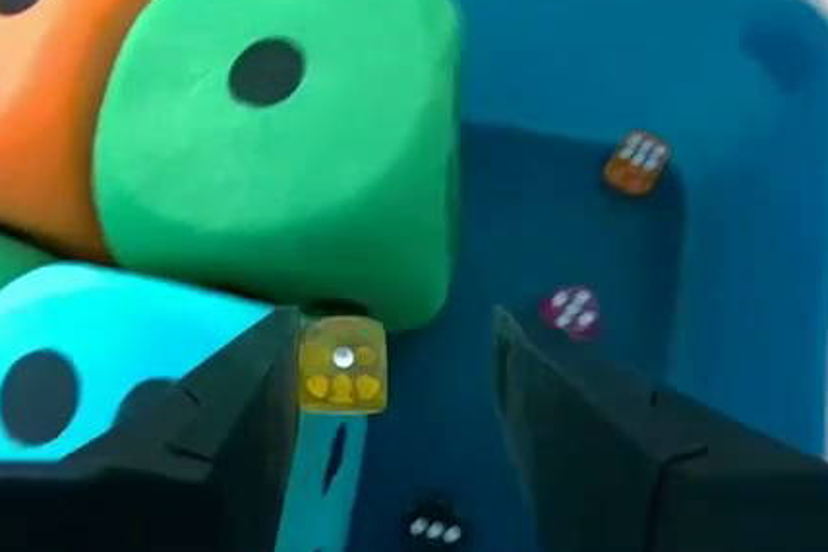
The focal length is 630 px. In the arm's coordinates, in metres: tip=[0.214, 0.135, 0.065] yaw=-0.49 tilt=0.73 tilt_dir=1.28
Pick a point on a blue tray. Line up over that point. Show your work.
Blue tray: pixel (761, 95)
Spot straight below the gripper: (426, 382)
Gap right in the picture ≈ 0.087 m
Gap up in the picture ≈ 0.061 m
Picture right, in the arm's axes = (cos(yaw), sin(yaw)) = (cos(-0.49), sin(-0.49)) = (0.882, -0.471)
Picture up, in the arm's axes = (-sin(yaw), cos(yaw)) = (0.471, 0.882)
Move = gap right × picture right + gap up × picture up = 0.087 × (0.882, -0.471) + 0.061 × (0.471, 0.882) = (0.105, 0.013) m
Target = tip + move = (0.214, 0.135) + (0.105, 0.013) = (0.319, 0.148) m
Distance to move = √(0.105² + 0.013²) = 0.106 m
Lined up already (within 0.02 m)? 0.106 ≥ 0.02, so no
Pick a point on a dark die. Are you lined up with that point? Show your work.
Dark die: pixel (436, 529)
Spot straight below the gripper: (426, 382)
Gap right in the picture ≈ 0.001 m
Gap up in the picture ≈ -0.040 m
Picture right, in the arm's axes = (cos(yaw), sin(yaw)) = (cos(-0.49), sin(-0.49)) = (0.882, -0.471)
Picture up, in the arm's axes = (-sin(yaw), cos(yaw)) = (0.471, 0.882)
Move = gap right × picture right + gap up × picture up = 0.001 × (0.882, -0.471) + (-0.040) × (0.471, 0.882) = (-0.018, -0.036) m
Target = tip + move = (0.214, 0.135) + (-0.018, -0.036) = (0.196, 0.099) m
Distance to move = √((-0.018)² + (-0.036)²) = 0.040 m
Lined up (within 0.02 m)? 0.040 ≥ 0.02, so no
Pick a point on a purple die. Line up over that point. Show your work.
Purple die: pixel (569, 314)
Spot straight below the gripper: (426, 382)
Gap right in the picture ≈ 0.040 m
Gap up in the picture ≈ 0.016 m
Picture right, in the arm's axes = (cos(yaw), sin(yaw)) = (cos(-0.49), sin(-0.49)) = (0.882, -0.471)
Picture up, in the arm's axes = (-sin(yaw), cos(yaw)) = (0.471, 0.882)
Move = gap right × picture right + gap up × picture up = 0.040 × (0.882, -0.471) + 0.016 × (0.471, 0.882) = (0.043, -0.005) m
Target = tip + move = (0.214, 0.135) + (0.043, -0.005) = (0.257, 0.130) m
Distance to move = √(0.043² + (-0.005)²) = 0.043 m
Lined up already (within 0.02 m)? 0.043 ≥ 0.02, so no
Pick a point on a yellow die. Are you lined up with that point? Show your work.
Yellow die: pixel (341, 363)
Spot straight below the gripper: (426, 382)
Gap right in the picture ≈ -0.010 m
Gap up in the picture ≈ -0.007 m, after correcting for the viewing angle (in raw pixels, the point is above the landing spot)
Picture right, in the arm's axes = (cos(yaw), sin(yaw)) = (cos(-0.49), sin(-0.49)) = (0.882, -0.471)
Picture up, in the arm's axes = (-sin(yaw), cos(yaw)) = (0.471, 0.882)
Move = gap right × picture right + gap up × picture up = -0.010 × (0.882, -0.471) + (-0.007) × (0.471, 0.882) = (-0.012, -0.001) m
Target = tip + move = (0.214, 0.135) + (-0.012, -0.001) = (0.202, 0.134) m
Distance to move = √((-0.012)² + (-0.001)²) = 0.012 m
Lined up (within 0.02 m)? 0.012 < 0.02, so yes
